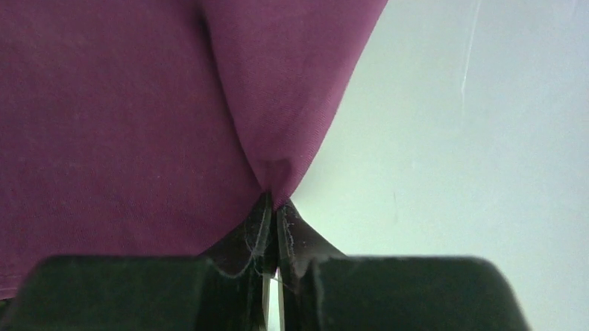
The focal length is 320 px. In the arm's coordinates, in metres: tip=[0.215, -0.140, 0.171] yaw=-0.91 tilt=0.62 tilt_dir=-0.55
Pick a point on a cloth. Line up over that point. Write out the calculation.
Cloth: at (150, 83)
Going straight down, the gripper lands at: (227, 144)
Gap right in the picture ≈ -0.025 m
Gap up in the picture ≈ 0.030 m
Picture right, in the arm's axes = (cos(yaw), sin(yaw)) = (cos(-0.91), sin(-0.91)) = (0.614, -0.790)
Picture up, in the arm's axes = (-sin(yaw), cos(yaw)) = (0.790, 0.614)
Move = gap right * picture right + gap up * picture up = -0.025 * (0.614, -0.790) + 0.030 * (0.790, 0.614) = (0.008, 0.038) m
New position = tip + move = (0.215, -0.140) + (0.008, 0.038) = (0.223, -0.102) m
Distance to move = sqrt(0.008^2 + 0.038^2) = 0.039 m
Lined up before moving (within 0.02 m)? 0.039 >= 0.02, so no
